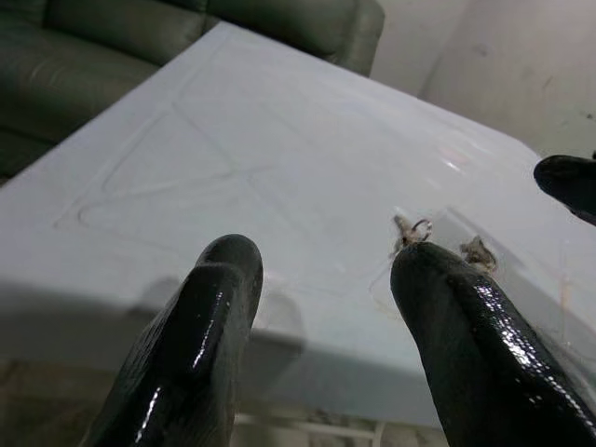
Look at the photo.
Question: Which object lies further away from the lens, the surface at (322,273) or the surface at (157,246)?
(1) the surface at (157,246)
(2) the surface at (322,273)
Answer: 2

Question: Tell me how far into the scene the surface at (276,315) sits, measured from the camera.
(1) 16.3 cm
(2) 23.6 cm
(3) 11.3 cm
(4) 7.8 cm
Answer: 1

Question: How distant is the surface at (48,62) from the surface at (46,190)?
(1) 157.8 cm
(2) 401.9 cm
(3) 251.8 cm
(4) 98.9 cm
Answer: 4

